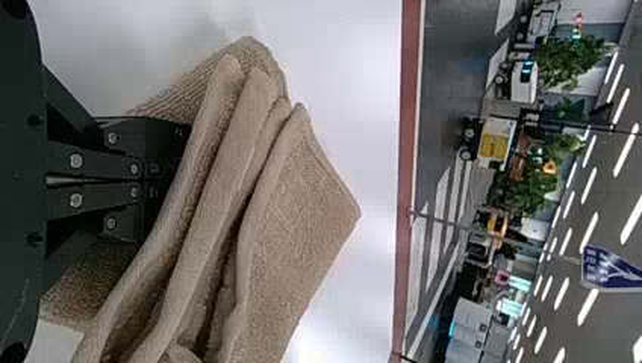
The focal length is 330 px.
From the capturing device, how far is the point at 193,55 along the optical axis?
21.4cm

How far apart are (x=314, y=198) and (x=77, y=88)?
17.5 cm

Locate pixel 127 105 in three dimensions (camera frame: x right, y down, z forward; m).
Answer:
(-0.113, -0.044, 0.191)

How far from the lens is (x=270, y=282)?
0.253 m

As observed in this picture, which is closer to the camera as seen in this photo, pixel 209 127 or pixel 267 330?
pixel 209 127

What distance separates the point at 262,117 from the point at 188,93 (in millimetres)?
47

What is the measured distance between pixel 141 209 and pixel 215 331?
9.4 cm

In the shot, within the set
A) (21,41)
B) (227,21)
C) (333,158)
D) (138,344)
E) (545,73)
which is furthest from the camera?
(545,73)

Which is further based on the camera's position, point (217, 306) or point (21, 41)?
point (217, 306)

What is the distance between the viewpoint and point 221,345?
204 mm

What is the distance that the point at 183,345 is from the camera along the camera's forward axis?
0.198 meters

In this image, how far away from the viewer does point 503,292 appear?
27.494 ft

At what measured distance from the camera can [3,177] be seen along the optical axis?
0.095 m

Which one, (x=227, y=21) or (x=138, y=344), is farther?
(x=227, y=21)

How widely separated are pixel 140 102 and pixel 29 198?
0.107 metres

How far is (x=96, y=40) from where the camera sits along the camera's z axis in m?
0.172

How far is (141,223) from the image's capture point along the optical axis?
166 millimetres

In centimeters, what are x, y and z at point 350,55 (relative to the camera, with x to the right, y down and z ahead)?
(3.0, -12.9, 33.7)

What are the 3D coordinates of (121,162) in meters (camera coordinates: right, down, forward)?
(-0.091, -0.008, 0.150)

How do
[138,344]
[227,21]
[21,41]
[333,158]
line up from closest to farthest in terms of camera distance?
1. [21,41]
2. [138,344]
3. [227,21]
4. [333,158]

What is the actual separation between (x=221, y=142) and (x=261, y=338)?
169 millimetres

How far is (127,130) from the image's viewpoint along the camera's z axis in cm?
15.4

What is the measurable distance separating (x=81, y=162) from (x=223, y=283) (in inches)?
4.42
